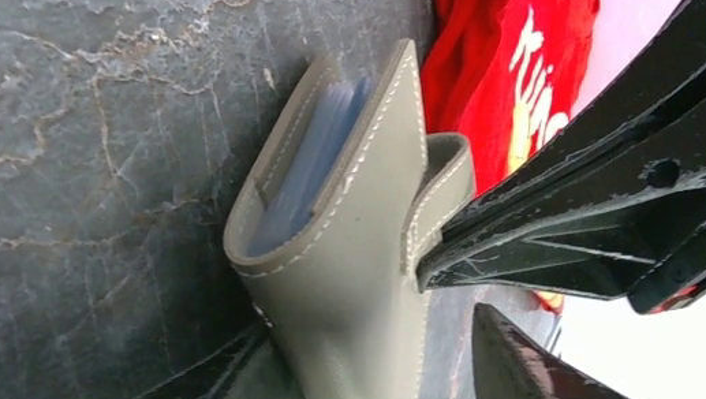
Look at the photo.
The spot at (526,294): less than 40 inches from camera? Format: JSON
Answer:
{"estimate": true}
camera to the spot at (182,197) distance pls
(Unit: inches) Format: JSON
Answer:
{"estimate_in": 4.8}
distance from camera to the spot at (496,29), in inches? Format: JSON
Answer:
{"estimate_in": 9.1}
